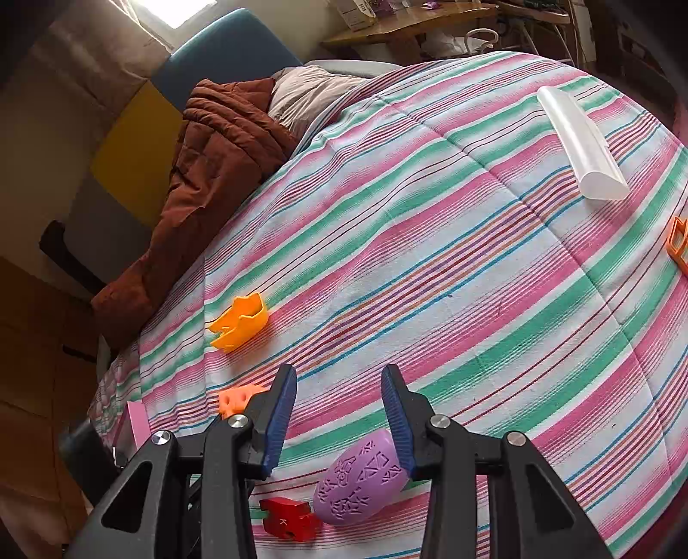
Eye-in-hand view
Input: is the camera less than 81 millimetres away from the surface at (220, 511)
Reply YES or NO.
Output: YES
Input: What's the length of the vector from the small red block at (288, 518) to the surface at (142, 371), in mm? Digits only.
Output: 332
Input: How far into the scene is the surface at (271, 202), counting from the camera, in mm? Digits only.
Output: 297
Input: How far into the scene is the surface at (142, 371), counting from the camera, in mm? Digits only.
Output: 321
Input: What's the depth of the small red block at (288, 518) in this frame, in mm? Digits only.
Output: 136
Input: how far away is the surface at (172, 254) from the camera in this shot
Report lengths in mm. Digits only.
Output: 323
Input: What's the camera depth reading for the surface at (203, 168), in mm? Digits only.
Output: 330
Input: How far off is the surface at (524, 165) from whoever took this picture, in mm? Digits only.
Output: 161
